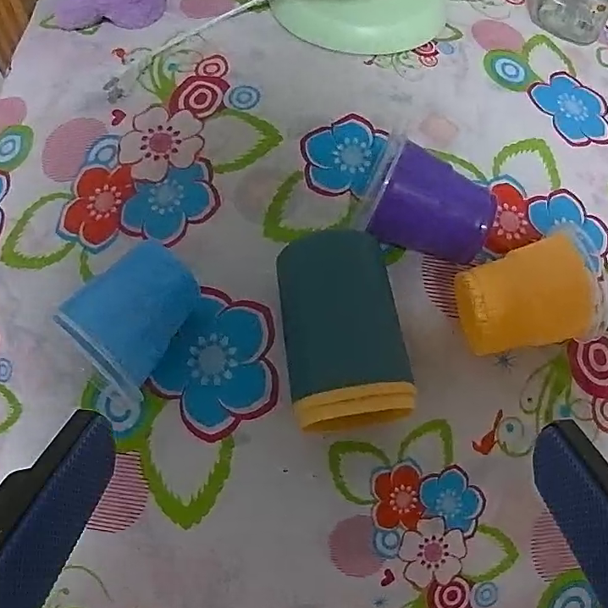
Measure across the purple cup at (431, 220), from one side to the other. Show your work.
Actual size ≈ 5.6 cm
Opposite edges: (416, 251), (456, 171)
Apparent size = √((456 − 416)² + (251 − 171)²) = 89 px
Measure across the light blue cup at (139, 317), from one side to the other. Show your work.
Actual size ≈ 5.8 cm
Opposite edges: (101, 273), (168, 350)
Apparent size = √((168 − 101)² + (350 − 273)²) = 102 px
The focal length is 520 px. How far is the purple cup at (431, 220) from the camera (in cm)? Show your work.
Distance from the camera = focal length × actual size ÷ apparent size = 520 × 5.6 ÷ 89 = 32.7 cm
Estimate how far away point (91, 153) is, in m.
0.38
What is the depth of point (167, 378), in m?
0.31
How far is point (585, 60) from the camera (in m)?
0.46
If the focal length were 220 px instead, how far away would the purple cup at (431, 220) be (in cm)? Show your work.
Distance from the camera = focal length × actual size ÷ apparent size = 220 × 5.6 ÷ 89 = 13.8 cm
